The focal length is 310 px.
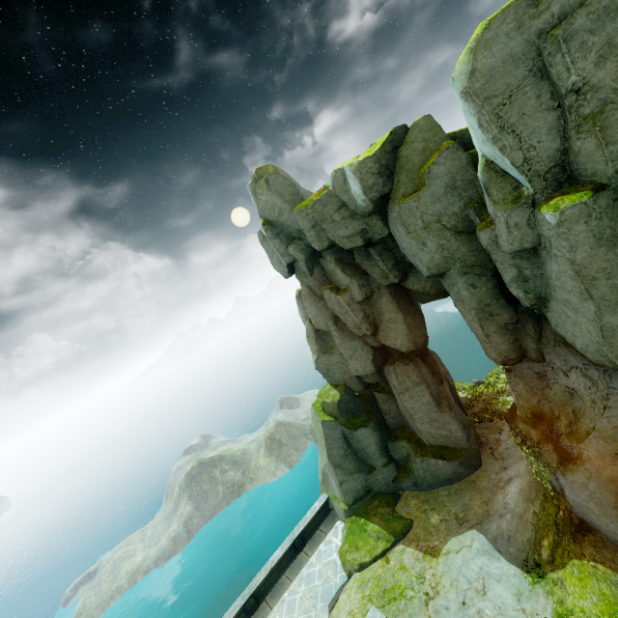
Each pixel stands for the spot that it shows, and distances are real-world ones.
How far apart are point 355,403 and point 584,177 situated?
16.4m

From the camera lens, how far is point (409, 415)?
57.3 ft

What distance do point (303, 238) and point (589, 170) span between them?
12.3 m

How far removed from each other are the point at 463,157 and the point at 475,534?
15.4m

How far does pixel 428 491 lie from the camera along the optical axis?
55.1 ft

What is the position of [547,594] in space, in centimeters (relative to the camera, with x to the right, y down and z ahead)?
(785, 941, 1020)

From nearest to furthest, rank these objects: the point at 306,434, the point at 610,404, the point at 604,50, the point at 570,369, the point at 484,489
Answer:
the point at 604,50 < the point at 610,404 < the point at 570,369 < the point at 484,489 < the point at 306,434

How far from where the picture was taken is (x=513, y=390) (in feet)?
40.1

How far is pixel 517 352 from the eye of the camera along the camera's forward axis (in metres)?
11.1

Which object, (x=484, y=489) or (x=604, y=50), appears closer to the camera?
(x=604, y=50)

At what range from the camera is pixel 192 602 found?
1522 inches

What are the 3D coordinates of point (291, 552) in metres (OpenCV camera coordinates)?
(-1.07, 14.54, 18.42)

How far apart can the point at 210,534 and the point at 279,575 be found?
3494 centimetres

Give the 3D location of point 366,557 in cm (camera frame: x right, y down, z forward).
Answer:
(281, 1215, 1510)

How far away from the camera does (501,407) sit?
19.7 metres

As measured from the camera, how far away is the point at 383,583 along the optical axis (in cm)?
1378

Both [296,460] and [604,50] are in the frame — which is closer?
[604,50]

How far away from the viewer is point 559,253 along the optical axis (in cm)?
696

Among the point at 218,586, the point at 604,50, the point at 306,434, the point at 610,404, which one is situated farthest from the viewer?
the point at 306,434

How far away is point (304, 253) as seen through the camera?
17.0 metres

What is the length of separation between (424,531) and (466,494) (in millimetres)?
2774

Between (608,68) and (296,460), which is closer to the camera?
(608,68)

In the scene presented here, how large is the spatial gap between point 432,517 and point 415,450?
3132 mm
